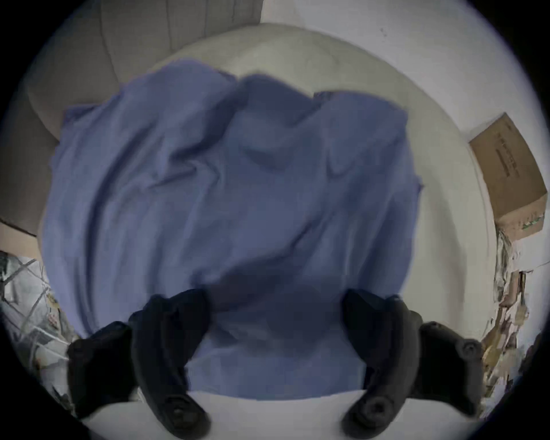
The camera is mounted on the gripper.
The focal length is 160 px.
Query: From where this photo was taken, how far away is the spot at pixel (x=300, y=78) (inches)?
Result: Close to 6.8 inches.
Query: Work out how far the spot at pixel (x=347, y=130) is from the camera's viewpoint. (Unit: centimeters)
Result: Around 14.7 centimeters.
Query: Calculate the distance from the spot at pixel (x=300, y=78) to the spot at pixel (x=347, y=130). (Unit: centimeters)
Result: Just about 11.7 centimeters.
